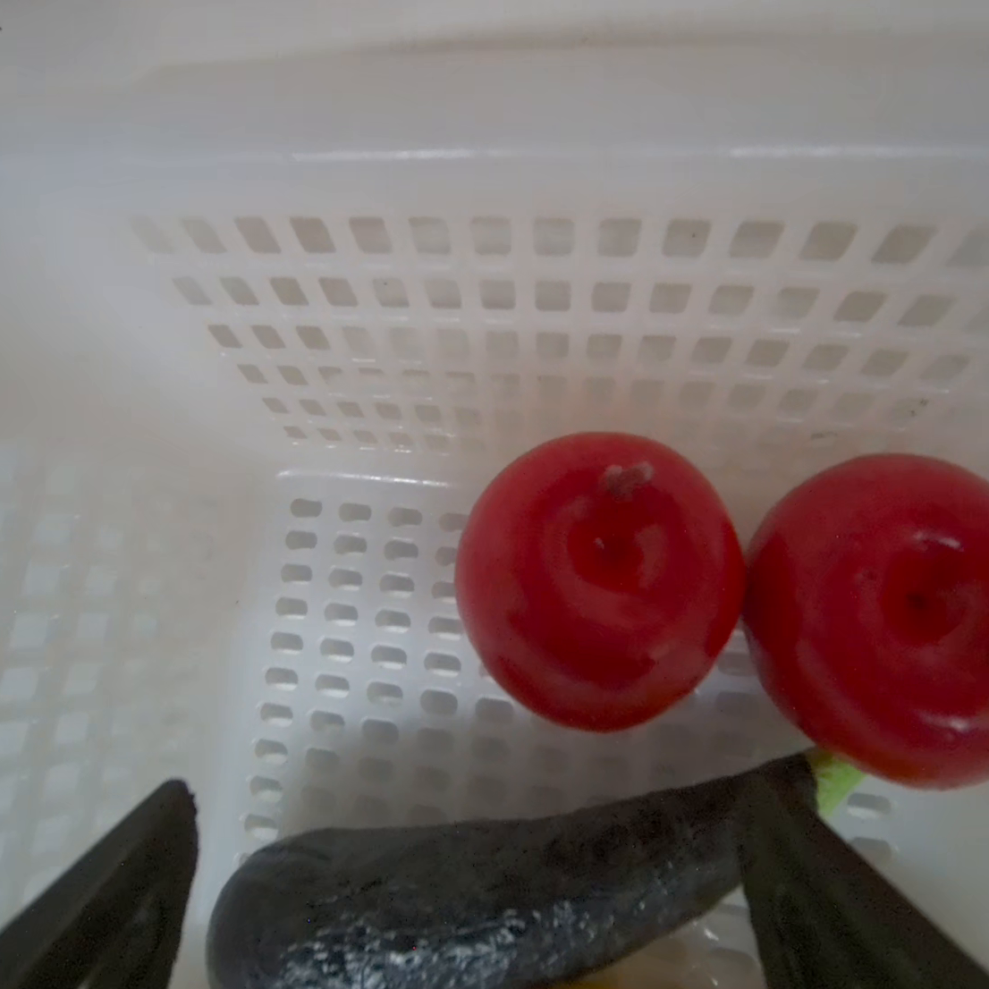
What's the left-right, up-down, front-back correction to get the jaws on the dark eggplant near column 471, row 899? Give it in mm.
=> right 2 mm, down 47 mm, forward 15 mm
